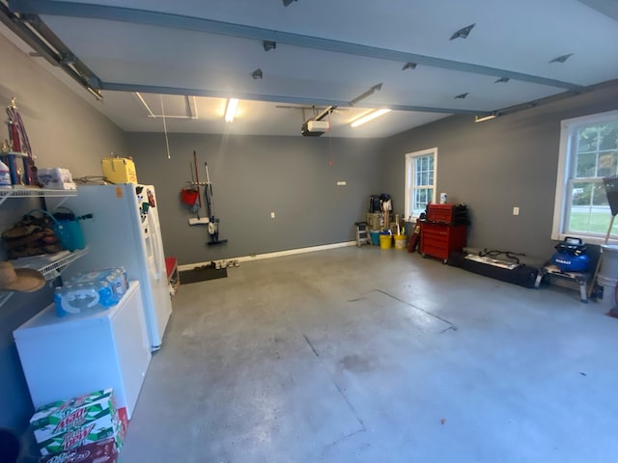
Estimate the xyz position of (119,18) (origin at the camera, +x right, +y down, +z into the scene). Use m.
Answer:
(-1.13, -1.27, 1.51)

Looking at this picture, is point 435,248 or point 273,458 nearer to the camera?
point 273,458

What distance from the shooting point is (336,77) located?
8.45 feet

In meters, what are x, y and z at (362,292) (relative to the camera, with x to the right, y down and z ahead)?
(0.77, 0.88, 3.63)

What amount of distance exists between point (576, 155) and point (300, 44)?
3944 millimetres

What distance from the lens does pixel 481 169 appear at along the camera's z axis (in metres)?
4.45

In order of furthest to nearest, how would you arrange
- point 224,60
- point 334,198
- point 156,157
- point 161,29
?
point 334,198
point 156,157
point 224,60
point 161,29

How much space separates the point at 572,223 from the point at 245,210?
5.44 metres

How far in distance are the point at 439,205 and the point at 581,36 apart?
303 cm

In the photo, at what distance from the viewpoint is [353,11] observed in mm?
1626

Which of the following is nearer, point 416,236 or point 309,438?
point 309,438

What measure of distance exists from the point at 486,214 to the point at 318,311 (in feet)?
11.6

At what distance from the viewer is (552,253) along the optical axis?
367 cm

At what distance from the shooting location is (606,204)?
3.20 m

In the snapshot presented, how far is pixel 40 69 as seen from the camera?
2.24 m

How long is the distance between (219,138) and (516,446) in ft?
18.8

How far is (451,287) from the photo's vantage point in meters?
3.63

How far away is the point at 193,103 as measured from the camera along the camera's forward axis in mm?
3451

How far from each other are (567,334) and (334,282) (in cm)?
266

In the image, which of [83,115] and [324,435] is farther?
[83,115]

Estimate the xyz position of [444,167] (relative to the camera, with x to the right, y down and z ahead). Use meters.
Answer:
(2.73, -1.29, 5.11)

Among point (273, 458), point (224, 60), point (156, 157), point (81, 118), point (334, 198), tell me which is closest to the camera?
point (273, 458)

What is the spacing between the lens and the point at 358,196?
663 centimetres
